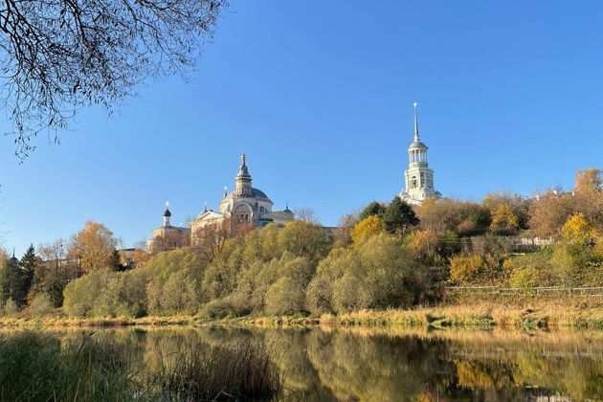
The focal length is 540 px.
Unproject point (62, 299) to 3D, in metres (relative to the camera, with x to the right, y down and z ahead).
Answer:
(-25.34, 10.41, 57.44)

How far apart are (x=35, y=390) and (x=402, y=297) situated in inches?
1400

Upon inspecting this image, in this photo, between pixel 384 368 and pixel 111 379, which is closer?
pixel 111 379

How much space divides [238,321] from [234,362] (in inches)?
1192

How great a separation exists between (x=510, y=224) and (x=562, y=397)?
53240mm

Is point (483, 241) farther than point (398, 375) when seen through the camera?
Yes

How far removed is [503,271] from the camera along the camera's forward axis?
44.4 meters

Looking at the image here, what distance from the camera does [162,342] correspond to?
728 inches

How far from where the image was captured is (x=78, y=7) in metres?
7.11

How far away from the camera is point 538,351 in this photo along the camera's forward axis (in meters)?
17.4

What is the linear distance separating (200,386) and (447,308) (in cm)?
2716

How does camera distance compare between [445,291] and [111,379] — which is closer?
[111,379]

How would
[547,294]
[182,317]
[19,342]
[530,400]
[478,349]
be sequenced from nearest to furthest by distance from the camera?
1. [19,342]
2. [530,400]
3. [478,349]
4. [547,294]
5. [182,317]

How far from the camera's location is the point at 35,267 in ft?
208

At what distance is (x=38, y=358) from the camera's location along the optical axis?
6.85 metres

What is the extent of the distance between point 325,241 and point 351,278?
11.9 m

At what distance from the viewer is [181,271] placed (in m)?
47.7

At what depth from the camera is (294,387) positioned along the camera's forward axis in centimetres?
1238

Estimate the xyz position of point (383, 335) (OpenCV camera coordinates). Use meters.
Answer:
(3.85, 6.33, 25.48)

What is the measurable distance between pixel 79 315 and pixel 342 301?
25.1 m

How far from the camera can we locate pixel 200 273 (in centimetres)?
4850

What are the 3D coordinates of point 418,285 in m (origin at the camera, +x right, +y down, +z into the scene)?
(8.74, 6.32, 40.38)

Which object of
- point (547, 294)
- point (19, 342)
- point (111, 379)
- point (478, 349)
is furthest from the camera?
point (547, 294)
